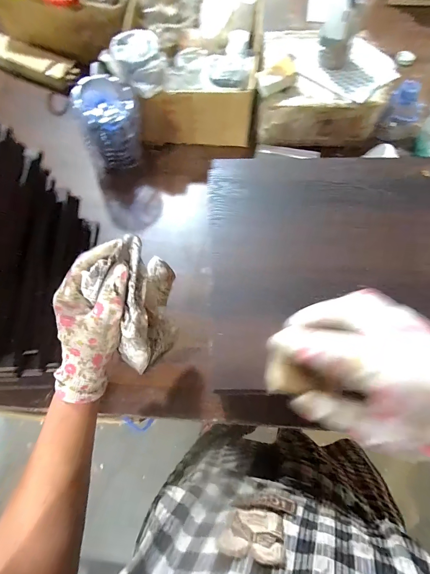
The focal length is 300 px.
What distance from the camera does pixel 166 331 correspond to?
0.38m

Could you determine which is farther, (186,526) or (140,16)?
(140,16)

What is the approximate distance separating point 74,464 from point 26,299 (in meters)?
0.21

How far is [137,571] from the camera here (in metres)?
0.19

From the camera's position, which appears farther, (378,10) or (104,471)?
(104,471)

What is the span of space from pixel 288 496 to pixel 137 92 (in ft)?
1.91

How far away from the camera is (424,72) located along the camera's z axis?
26.30 inches

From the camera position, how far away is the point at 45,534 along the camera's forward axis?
280 millimetres

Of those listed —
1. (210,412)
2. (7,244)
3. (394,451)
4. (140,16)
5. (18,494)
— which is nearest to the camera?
(394,451)

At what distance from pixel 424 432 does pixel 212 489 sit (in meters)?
0.18

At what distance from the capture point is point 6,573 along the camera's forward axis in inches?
10.25

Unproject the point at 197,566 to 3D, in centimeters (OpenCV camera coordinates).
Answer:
(-1.1, 18.6, 20.1)

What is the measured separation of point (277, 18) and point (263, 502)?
3.417ft

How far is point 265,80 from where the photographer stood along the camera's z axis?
518 mm

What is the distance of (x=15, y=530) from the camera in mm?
271

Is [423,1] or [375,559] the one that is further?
[423,1]

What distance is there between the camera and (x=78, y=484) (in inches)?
12.22

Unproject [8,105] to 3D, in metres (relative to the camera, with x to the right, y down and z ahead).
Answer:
(-0.511, -0.447, 0.744)

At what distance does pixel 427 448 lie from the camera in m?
0.17

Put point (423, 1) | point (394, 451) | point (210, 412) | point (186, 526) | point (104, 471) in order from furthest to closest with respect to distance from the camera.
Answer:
point (104, 471)
point (423, 1)
point (210, 412)
point (186, 526)
point (394, 451)

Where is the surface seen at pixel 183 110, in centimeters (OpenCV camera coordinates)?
(-5.6, -31.0, 52.9)

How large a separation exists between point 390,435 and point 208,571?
0.483 ft

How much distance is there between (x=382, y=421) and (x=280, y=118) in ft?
1.74
